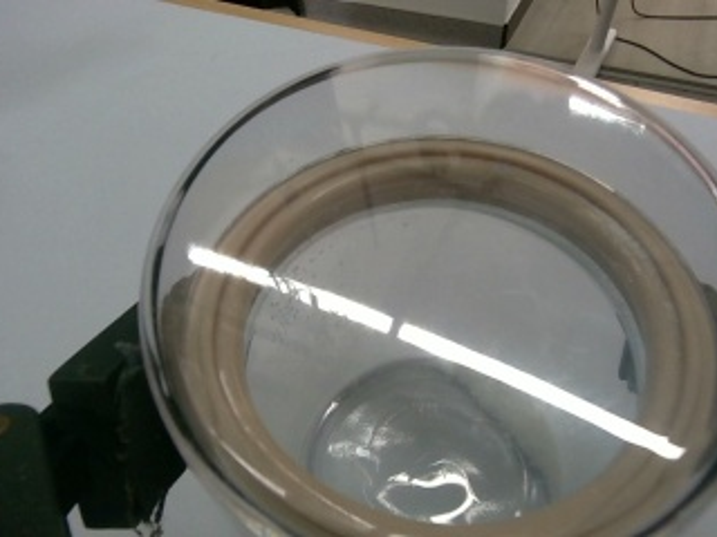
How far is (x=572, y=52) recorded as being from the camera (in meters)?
1.473

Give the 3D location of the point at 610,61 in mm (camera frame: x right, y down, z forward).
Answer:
(774, -636, 1441)

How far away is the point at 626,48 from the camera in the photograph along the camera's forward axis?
1.482 metres

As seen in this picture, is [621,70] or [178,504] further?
[621,70]

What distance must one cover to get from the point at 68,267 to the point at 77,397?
17.2 centimetres

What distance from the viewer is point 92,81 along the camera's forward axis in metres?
0.309

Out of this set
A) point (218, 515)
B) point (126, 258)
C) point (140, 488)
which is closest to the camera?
point (140, 488)

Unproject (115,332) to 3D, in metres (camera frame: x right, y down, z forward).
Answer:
(-0.038, 0.010, 0.079)

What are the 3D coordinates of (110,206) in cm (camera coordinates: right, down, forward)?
(-11.6, -2.9, 23.5)

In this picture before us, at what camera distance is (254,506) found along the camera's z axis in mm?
65

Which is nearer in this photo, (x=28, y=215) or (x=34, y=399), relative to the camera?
(x=34, y=399)

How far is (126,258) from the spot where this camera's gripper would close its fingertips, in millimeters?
154

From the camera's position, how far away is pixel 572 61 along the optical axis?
1.439m

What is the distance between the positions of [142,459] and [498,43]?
170.9 centimetres

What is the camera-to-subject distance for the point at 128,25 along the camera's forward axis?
0.355 m

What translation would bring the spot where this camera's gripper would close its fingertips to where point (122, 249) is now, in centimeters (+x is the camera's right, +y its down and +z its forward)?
(-11.8, -1.5, 10.6)

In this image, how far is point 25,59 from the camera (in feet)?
1.090

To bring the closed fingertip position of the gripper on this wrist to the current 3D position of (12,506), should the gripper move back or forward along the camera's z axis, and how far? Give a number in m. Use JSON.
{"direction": "back", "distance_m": 0.058}

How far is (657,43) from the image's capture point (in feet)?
4.859

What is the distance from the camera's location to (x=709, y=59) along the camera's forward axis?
1407 millimetres

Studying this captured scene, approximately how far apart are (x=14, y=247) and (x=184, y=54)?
16.8 cm

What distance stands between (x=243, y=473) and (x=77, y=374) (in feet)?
0.085

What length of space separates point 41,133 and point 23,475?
27.8 centimetres

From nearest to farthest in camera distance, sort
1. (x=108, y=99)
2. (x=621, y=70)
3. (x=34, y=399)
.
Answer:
(x=34, y=399) < (x=108, y=99) < (x=621, y=70)

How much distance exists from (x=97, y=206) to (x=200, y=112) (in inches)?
3.17

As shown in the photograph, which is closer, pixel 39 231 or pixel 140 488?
pixel 140 488

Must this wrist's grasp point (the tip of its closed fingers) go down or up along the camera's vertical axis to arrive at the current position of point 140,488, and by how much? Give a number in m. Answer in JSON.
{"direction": "down", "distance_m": 0.026}
